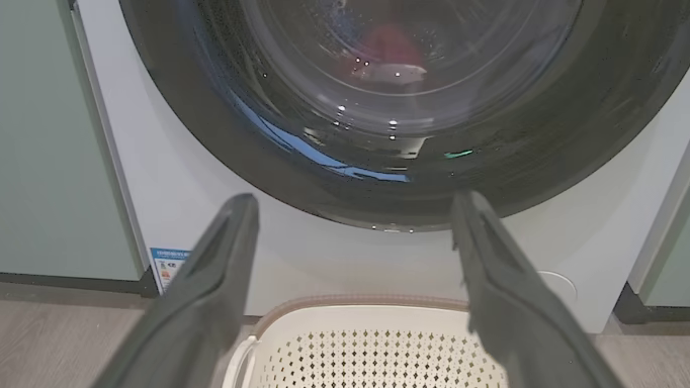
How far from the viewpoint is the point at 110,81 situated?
0.50 metres

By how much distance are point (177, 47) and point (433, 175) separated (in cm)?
26.7

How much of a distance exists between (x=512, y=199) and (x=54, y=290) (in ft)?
2.34

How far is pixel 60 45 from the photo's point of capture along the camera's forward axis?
0.48 meters

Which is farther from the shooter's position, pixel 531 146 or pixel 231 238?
pixel 531 146

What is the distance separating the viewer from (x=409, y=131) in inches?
20.25

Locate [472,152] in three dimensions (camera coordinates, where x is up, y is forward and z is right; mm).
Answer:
(41, 481, 124)

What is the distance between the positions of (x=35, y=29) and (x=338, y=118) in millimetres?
302

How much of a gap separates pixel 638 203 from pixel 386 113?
29.4 centimetres

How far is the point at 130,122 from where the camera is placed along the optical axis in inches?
20.67

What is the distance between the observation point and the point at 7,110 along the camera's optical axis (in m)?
0.53

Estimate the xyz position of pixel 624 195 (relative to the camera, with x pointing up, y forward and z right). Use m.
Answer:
(-0.002, 0.526, 0.301)

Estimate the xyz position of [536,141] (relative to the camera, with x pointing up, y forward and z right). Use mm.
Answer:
(49, 460, 180)

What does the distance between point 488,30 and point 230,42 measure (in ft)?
0.79

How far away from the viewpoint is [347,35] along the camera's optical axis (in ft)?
1.56

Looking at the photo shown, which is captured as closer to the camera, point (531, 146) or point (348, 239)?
point (531, 146)

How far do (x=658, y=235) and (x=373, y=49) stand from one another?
41.5 cm

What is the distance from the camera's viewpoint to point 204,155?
1.776 ft

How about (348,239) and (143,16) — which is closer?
(143,16)

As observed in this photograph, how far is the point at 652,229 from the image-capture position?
59.7 cm

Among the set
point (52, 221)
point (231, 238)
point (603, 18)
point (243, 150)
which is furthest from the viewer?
point (52, 221)

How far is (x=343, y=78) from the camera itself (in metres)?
0.50

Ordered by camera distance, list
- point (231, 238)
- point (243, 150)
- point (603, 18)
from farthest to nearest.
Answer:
point (243, 150)
point (603, 18)
point (231, 238)
